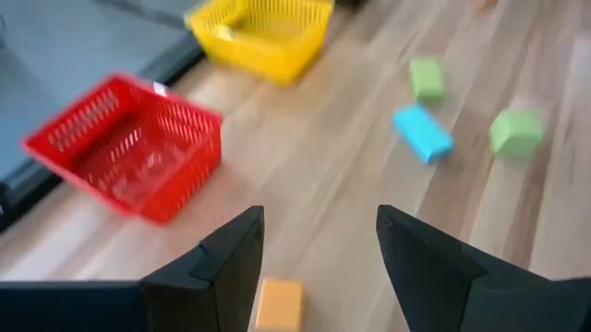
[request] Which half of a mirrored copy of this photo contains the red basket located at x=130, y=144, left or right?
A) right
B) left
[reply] A
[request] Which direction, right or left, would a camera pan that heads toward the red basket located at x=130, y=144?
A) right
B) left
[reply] B
